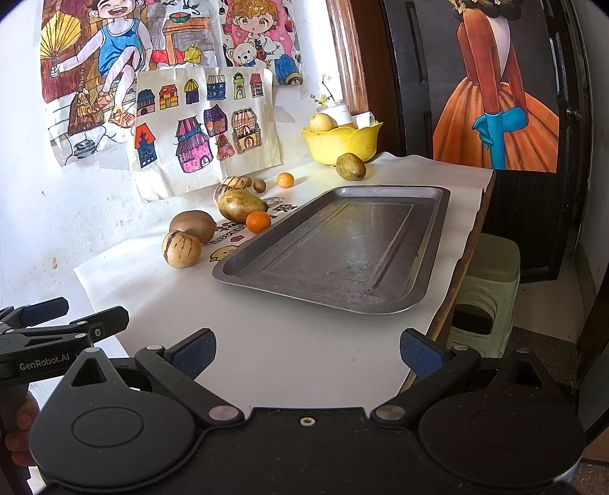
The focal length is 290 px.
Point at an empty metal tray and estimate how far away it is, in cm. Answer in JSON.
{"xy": [343, 248], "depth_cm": 30.0}
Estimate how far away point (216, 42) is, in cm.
45.2
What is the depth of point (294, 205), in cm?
45.4
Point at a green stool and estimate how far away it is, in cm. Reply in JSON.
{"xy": [487, 282], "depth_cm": 63.7}
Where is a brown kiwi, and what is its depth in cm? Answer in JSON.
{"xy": [193, 225], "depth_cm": 33.7}
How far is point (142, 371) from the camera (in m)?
0.071
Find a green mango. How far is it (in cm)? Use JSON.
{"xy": [350, 166], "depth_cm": 51.6}
